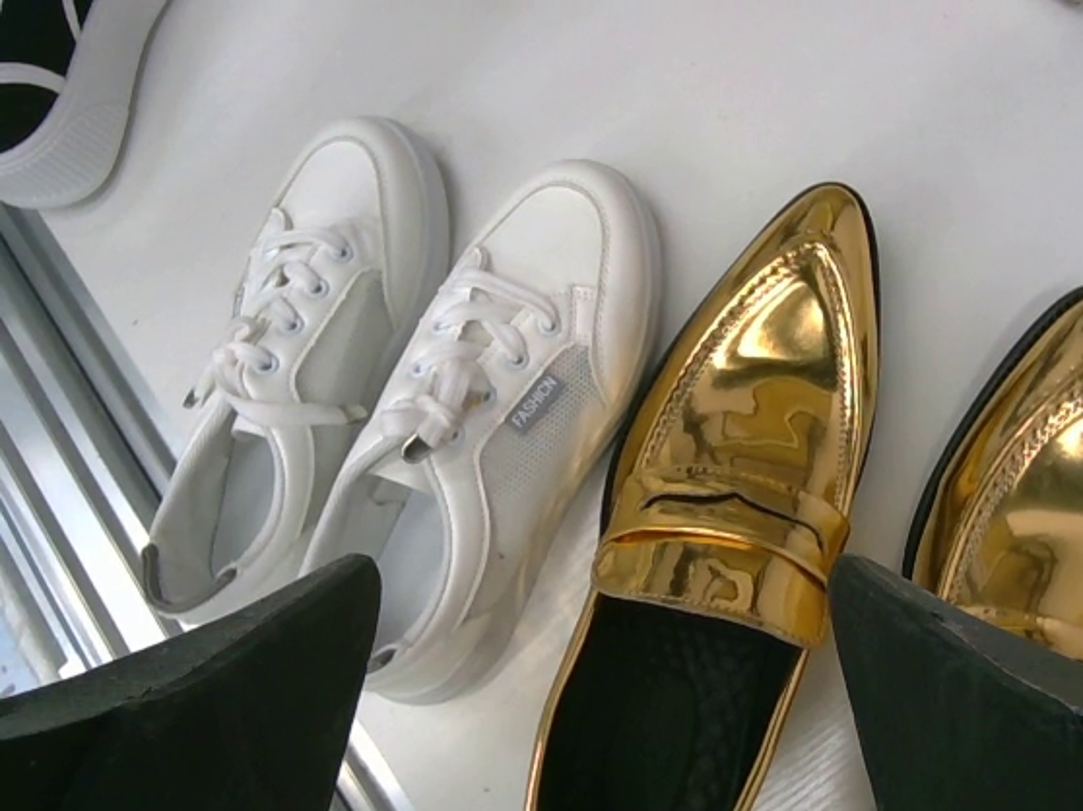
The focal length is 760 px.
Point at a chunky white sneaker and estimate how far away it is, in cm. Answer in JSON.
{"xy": [346, 262], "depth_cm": 31.2}
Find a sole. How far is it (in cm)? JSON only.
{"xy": [66, 160], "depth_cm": 39.2}
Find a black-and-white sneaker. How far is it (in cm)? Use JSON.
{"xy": [70, 53], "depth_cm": 38.3}
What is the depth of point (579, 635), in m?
0.26
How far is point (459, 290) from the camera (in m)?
0.30
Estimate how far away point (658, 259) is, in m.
0.33
